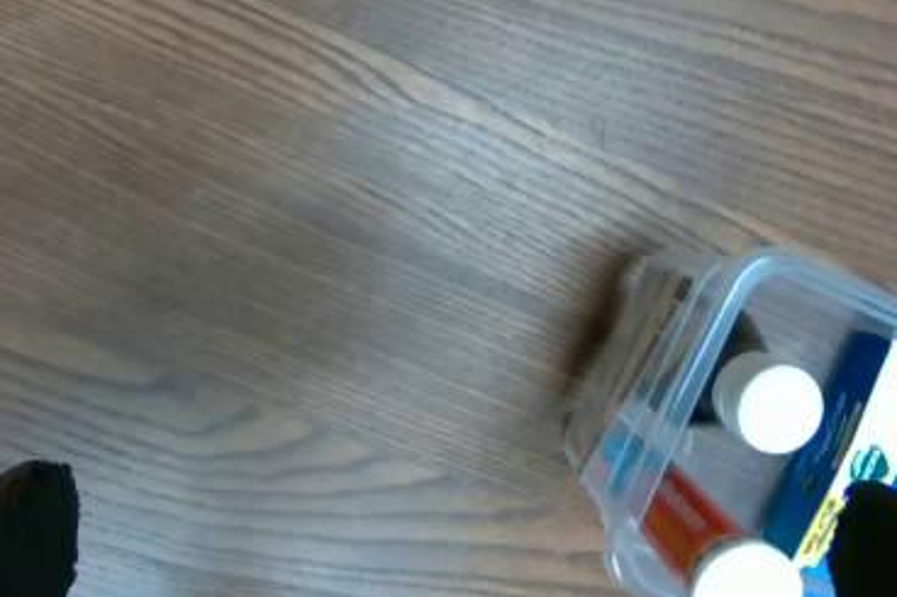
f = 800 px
[request] Sideways adjustment for the container at <786, 308>? Reply in plain English.
[reply] Best guess: 159 millimetres right.
[request] From the tips of the fingers, how far forward along the approach axis is the container at <786, 308>? Reply in plain English.
[reply] Estimated 252 millimetres.
